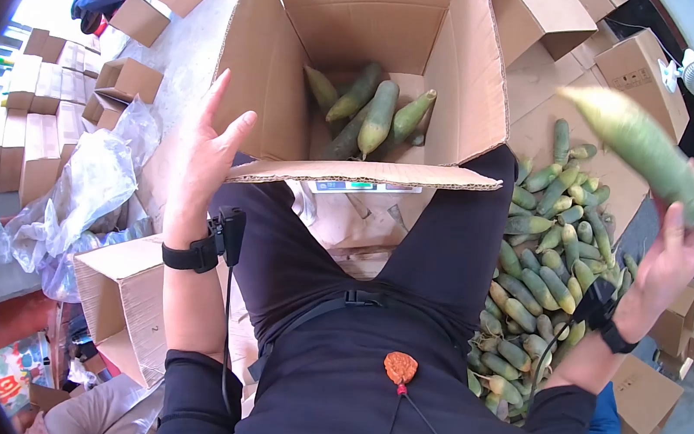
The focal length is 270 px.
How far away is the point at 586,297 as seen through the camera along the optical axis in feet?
0.663

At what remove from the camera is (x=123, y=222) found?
1010mm

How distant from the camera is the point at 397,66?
2.064 feet

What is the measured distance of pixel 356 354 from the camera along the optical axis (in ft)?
0.888

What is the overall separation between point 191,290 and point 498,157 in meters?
0.446

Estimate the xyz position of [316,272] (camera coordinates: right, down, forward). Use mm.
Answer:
(-50, 90, 428)

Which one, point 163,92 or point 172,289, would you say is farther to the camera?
point 163,92

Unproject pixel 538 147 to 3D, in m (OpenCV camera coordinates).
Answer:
(0.664, -0.251, 0.737)

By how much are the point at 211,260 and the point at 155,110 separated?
1.092 meters

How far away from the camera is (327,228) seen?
0.837 meters

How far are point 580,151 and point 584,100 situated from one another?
2.586 feet

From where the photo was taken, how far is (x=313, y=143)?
71.0 centimetres

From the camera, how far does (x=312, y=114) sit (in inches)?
27.34

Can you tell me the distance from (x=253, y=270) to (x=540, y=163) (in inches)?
36.55

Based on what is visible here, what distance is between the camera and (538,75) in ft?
2.340

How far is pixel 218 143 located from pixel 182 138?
0.042 meters

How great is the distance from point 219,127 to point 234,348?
1039mm

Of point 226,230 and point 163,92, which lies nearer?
point 226,230

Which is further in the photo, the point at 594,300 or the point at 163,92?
the point at 163,92

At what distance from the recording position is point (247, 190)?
15.67 inches

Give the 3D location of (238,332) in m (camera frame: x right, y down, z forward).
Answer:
(-0.460, 0.478, 0.981)
